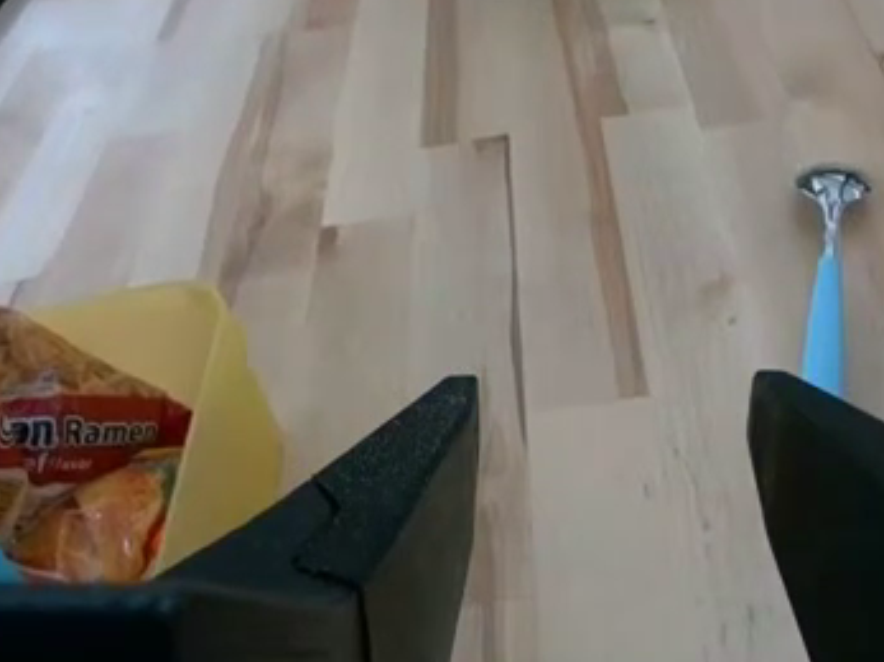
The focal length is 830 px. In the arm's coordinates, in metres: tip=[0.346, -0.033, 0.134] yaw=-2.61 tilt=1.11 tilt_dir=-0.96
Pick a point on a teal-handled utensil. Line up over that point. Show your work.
Teal-handled utensil: at (829, 182)
Where the gripper would land: below the image
Gap right in the image ≈ 0.085 m
Gap up in the image ≈ 0.195 m
Image right, in the arm's axes = (cos(yaw), sin(yaw)) = (cos(-2.61), sin(-2.61)) = (-0.862, -0.507)
Image up, in the arm's axes = (-sin(yaw), cos(yaw)) = (0.507, -0.862)
Move = gap right × image right + gap up × image up = 0.085 × (-0.862, -0.507) + 0.195 × (0.507, -0.862) = (0.026, -0.211) m
Goal = tip + move = (0.346, -0.033) + (0.026, -0.211) = (0.372, -0.244) m
Distance to move = √(0.026² + (-0.211)²) = 0.213 m
Lined up already (within 0.02 m)? 0.213 ≥ 0.02, so no
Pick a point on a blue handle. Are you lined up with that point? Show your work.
Blue handle: at (824, 334)
Where the gripper would land: below the image
Gap right in the image ≈ 0.066 m
Gap up in the image ≈ 0.118 m
Image right, in the arm's axes = (cos(yaw), sin(yaw)) = (cos(-2.61), sin(-2.61)) = (-0.862, -0.507)
Image up, in the arm's axes = (-sin(yaw), cos(yaw)) = (0.507, -0.862)
Move = gap right × image right + gap up × image up = 0.066 × (-0.862, -0.507) + 0.118 × (0.507, -0.862) = (0.003, -0.135) m
Goal = tip + move = (0.346, -0.033) + (0.003, -0.135) = (0.349, -0.168) m
Distance to move = √(0.003² + (-0.135)²) = 0.135 m
Lined up (within 0.02 m)? 0.135 ≥ 0.02, so no
